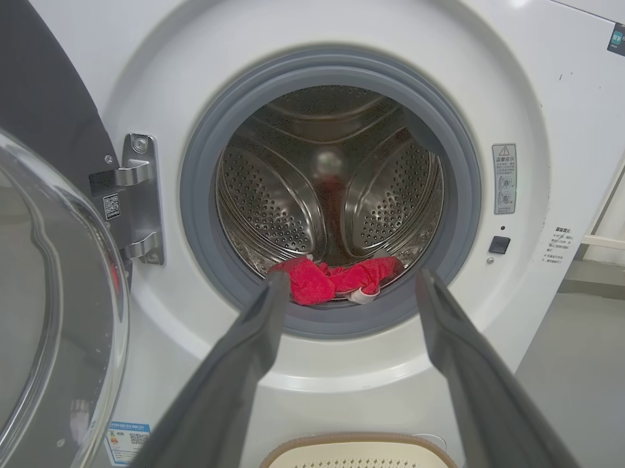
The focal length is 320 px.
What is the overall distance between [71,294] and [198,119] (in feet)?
0.62

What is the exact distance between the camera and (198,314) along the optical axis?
0.41 m

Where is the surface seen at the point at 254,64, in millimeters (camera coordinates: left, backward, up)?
(51, -301, 155)

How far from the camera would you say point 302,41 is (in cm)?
29.2

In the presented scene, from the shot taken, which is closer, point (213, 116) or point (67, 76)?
point (67, 76)

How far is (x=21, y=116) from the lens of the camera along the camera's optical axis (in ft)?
0.68

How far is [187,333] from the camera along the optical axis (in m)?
0.41

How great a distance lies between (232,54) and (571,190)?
373 mm

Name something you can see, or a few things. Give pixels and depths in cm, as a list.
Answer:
- clothes (334,283): 45.7 cm

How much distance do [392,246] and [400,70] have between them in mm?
457

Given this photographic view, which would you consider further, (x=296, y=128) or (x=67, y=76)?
(x=296, y=128)

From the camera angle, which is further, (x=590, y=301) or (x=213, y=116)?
(x=590, y=301)

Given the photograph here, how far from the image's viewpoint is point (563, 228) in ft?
1.09

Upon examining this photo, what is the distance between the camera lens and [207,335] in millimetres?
416

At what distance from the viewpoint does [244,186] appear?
2.362 feet

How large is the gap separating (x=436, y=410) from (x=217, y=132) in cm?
47.7

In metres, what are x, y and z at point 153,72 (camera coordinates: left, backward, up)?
(0.141, -0.305, 0.145)

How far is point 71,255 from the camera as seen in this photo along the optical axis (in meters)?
0.20
